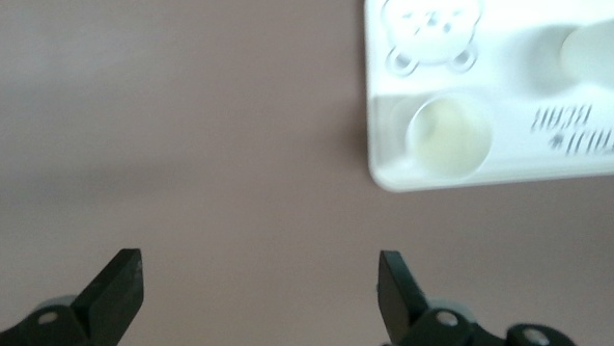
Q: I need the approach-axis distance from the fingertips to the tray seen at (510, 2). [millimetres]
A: Looks like 256 millimetres.
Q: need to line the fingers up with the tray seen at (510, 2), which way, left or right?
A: Easy: right.
